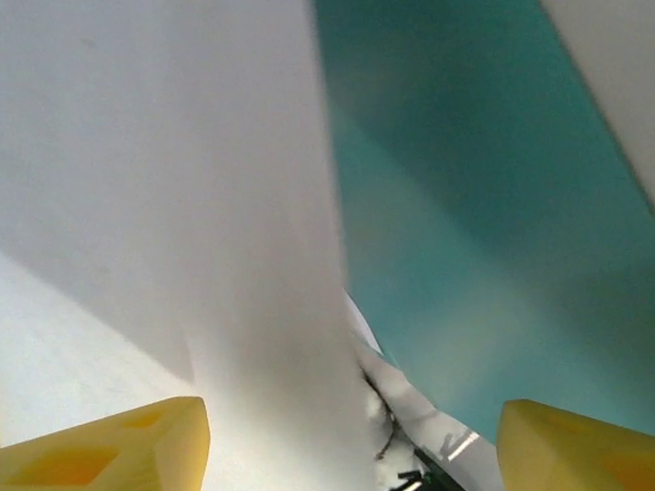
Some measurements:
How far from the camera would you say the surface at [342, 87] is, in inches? 5.1 inches.
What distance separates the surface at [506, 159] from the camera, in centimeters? 8.4 centimeters.
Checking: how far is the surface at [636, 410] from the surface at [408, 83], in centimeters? 8.1 centimeters.
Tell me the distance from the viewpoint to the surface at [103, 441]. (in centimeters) 7.3 centimeters.
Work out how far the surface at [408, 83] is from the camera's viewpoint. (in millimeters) 98 millimeters.
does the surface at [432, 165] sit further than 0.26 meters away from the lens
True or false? False.
